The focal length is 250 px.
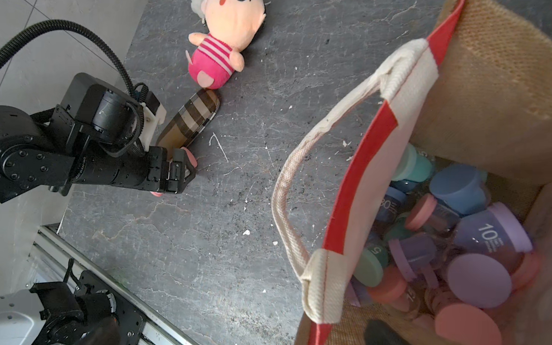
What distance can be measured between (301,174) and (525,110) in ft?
0.873

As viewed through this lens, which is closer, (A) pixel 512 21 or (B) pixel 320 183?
(A) pixel 512 21

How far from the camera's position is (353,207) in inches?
7.10

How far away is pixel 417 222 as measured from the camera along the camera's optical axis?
0.285 m

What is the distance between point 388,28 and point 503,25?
0.314m

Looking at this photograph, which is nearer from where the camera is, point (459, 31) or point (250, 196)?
point (459, 31)

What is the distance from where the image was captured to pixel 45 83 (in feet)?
1.735

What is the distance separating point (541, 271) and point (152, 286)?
1.694 feet

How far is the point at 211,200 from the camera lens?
1.468ft

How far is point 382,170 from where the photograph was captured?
0.697 feet

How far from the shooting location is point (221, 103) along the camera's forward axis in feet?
1.611

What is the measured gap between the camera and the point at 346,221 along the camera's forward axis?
0.172 meters

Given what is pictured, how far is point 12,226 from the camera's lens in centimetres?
51.8

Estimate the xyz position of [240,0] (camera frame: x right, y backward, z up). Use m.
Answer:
(-0.062, -0.429, 0.267)

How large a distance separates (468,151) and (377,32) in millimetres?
272

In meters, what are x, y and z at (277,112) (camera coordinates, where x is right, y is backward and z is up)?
(-0.001, -0.452, 0.097)

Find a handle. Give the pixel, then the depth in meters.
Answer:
[281, 211], 0.230 meters

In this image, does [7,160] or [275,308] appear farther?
[275,308]
